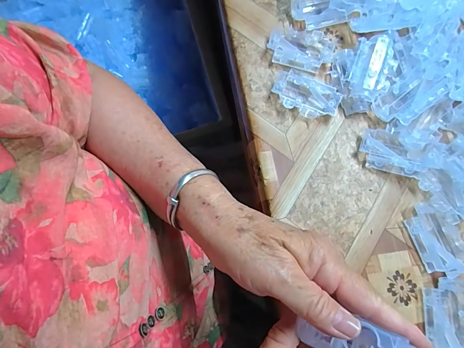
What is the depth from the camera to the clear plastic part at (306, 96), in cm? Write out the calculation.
Edges: (274, 81), (336, 110)
True span across the line of sight ≈ 7.1 cm
Span in the image = √((336 − 274)² + (110 − 81)²) = 68 px
Focal length ≈ 290 px
Distance from the camera = focal length × true span ÷ span in the image = 290 × 7.1 ÷ 68 = 30.3 cm
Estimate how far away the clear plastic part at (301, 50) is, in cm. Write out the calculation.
Edges: (269, 40), (333, 55)
True span across the line of sight ≈ 7.1 cm
Span in the image = √((333 − 269)² + (55 − 40)²) = 66 px
Distance from the camera = focal length × true span ÷ span in the image = 290 × 7.1 ÷ 66 = 31.2 cm
